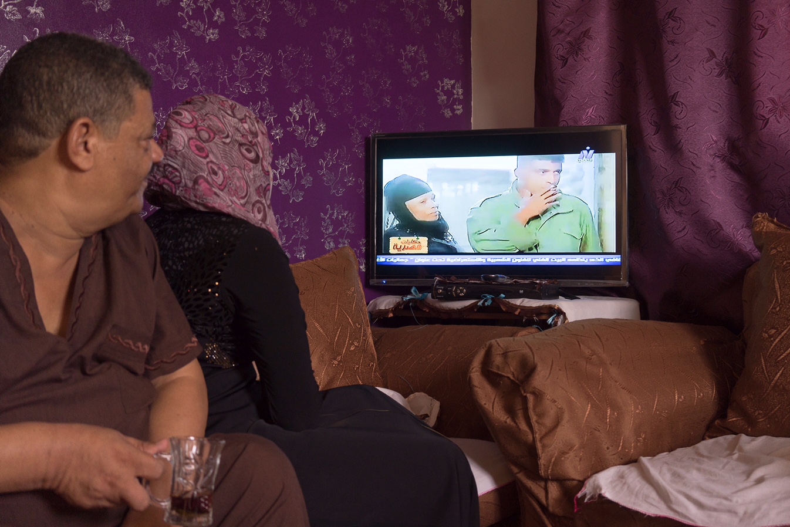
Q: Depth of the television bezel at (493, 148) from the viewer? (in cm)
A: approximately 308cm
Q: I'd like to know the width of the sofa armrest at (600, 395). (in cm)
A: approximately 30cm
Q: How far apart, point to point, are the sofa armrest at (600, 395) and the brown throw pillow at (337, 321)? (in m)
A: approximately 0.67m
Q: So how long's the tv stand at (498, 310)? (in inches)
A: approximately 29in
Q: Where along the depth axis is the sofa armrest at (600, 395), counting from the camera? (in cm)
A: approximately 218cm
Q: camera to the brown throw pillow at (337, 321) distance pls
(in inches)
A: approximately 99in
